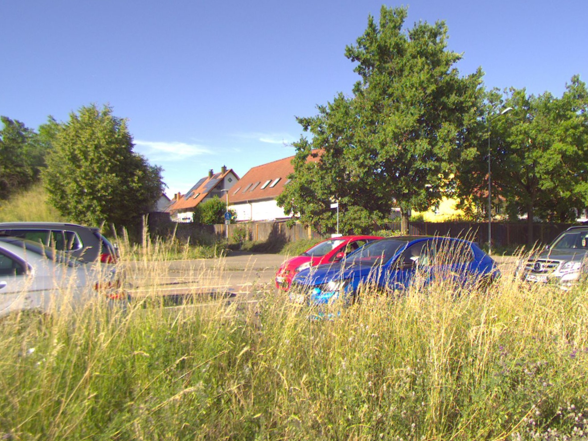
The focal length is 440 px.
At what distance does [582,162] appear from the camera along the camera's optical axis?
1007 inches

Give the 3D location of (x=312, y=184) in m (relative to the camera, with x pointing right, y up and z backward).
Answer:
(1.20, 2.17, -27.64)

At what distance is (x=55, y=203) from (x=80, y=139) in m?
3.34

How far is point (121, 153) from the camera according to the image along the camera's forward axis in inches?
934

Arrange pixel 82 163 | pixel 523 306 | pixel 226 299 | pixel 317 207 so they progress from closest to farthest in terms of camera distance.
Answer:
pixel 523 306 → pixel 226 299 → pixel 82 163 → pixel 317 207

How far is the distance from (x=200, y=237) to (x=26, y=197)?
38.7ft

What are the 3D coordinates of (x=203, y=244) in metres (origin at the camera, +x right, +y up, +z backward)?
(-4.97, -1.30, -24.97)

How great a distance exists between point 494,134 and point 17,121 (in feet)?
150

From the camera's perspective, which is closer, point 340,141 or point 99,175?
point 99,175

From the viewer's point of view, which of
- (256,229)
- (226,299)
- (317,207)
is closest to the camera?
(226,299)

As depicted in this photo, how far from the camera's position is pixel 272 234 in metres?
31.8

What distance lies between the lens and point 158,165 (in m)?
57.7

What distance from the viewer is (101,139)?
22.4m

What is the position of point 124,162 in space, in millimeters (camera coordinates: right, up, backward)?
(-8603, 2848, -23378)

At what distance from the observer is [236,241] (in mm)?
34831

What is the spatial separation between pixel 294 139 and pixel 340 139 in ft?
9.42

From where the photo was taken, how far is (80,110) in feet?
76.9

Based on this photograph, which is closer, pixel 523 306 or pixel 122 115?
pixel 523 306

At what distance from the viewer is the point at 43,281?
490 centimetres

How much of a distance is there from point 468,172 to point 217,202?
88.5 ft

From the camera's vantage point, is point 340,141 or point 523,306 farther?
point 340,141

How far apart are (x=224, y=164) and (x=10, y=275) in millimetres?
74185

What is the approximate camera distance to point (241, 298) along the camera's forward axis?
9890mm
